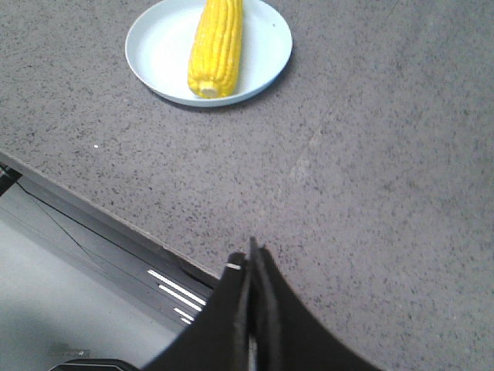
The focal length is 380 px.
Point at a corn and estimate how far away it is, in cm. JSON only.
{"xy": [217, 48], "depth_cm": 37.5}
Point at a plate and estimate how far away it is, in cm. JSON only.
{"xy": [160, 36], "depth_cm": 45.1}
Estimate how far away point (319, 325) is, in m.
0.075
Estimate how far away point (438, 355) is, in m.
0.273
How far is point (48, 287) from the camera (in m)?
0.981
